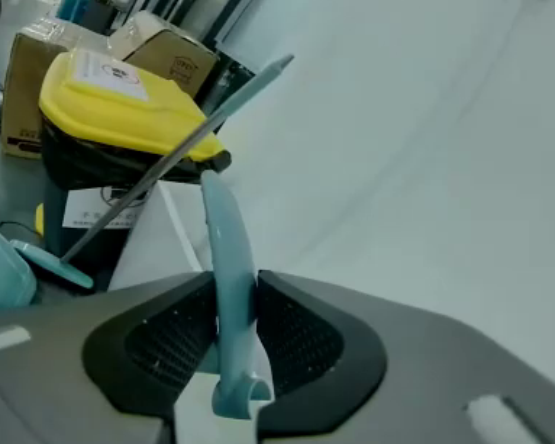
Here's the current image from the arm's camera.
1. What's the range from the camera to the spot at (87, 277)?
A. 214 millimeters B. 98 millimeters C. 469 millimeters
C
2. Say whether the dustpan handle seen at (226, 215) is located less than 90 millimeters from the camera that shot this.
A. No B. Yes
A
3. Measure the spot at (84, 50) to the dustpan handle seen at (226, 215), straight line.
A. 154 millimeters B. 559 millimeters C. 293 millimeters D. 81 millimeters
B
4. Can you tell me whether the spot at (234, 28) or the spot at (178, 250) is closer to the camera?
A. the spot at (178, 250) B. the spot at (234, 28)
A
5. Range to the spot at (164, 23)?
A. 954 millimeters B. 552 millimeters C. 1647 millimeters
B
